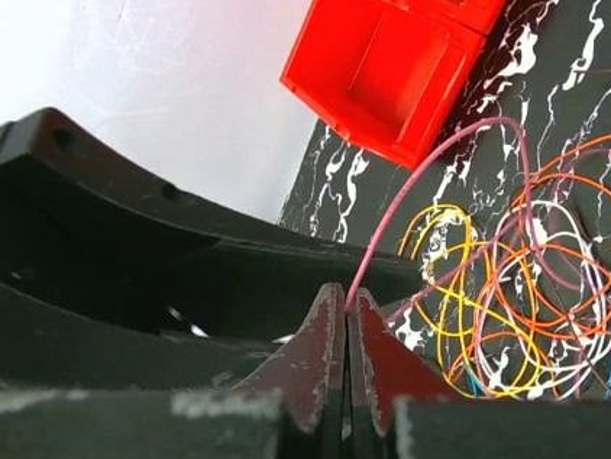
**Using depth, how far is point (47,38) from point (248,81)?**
0.21 m

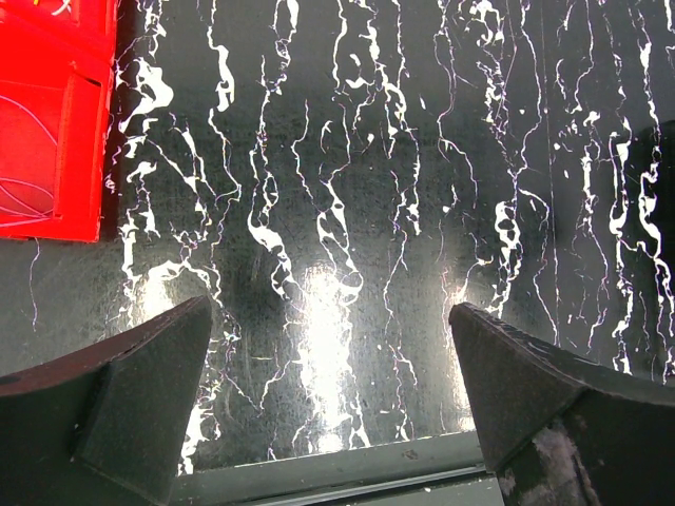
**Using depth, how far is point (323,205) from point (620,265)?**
0.31 m

